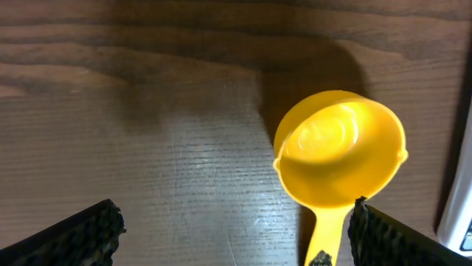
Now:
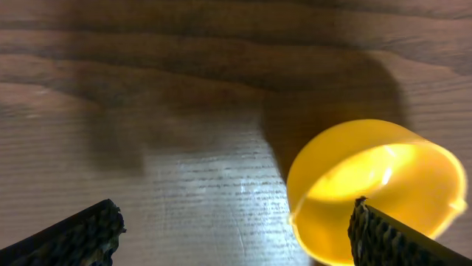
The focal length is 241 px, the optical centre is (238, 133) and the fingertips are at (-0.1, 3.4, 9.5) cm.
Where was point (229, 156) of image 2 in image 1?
[229, 125]
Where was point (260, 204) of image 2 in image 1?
[253, 166]
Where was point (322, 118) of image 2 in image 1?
[302, 94]
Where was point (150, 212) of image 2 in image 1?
[164, 172]
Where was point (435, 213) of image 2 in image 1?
[387, 163]
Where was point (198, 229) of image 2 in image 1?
[203, 188]
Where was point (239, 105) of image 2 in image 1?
[237, 82]
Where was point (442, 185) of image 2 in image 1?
[390, 139]
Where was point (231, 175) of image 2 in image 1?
[230, 141]
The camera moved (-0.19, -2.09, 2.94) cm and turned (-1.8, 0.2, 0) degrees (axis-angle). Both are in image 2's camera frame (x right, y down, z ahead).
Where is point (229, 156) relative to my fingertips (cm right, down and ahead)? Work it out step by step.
Match in image 1: (229, 125)
Lens distortion: small
Corrected for the turn = (229, 125) rotated by (1.8, -0.2, 0) degrees = (228, 117)
Shift in y = 117 - 156 = -39 px
Pixels from centre = 117 - 133 = -16 px
Depth = (focal length × move down - pixels from centre × move ahead) / shift = (241 × (-2.09) - (-16) × 2.94) / (-39) = (-503.69 - (-47.04)) / (-39) = -456.65 / (-39) = 11.7 cm
Right of the camera = (x - centre x) × depth / focal length = (229 - 238) × 11.7 / 241 = -0.4 cm
Down from the camera = (y - centre y) × depth / focal length = (156 - 133) × 11.7 / 241 = 1.1 cm
From the fingertips = (right, down, depth) - fingertips = (-0.4, 1.1, 11.7) - (-0.1, 3.4, 9.5) = (-0.3, -2.3, 2.2) cm
If I closed now, would that point be between the fingertips? no
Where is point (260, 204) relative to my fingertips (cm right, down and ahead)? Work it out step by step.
Match in image 1: (253, 166)
Lens distortion: small
Corrected for the turn = (253, 166) rotated by (1.8, -0.2, 0) degrees = (252, 158)
Shift in y = 158 - 204 = -46 px
Pixels from centre = 158 - 133 = 25 px
Depth = (focal length × move down - pixels from centre × move ahead) / shift = (241 × (-2.09) - 25 × 2.94) / (-46) = (-503.69 - 73.5) / (-46) = -577.19 / (-46) = 12.5 cm
Right of the camera = (x - centre x) × depth / focal length = (260 - 238) × 12.5 / 241 = 1.1 cm
Down from the camera = (y - centre y) × depth / focal length = (204 - 133) × 12.5 / 241 = 3.7 cm
From the fingertips = (right, down, depth) - fingertips = (1.1, 3.7, 12.5) - (-0.1, 3.4, 9.5) = (1.2, 0.3, 3.0) cm
If I closed now, would that point be between the fingertips? no
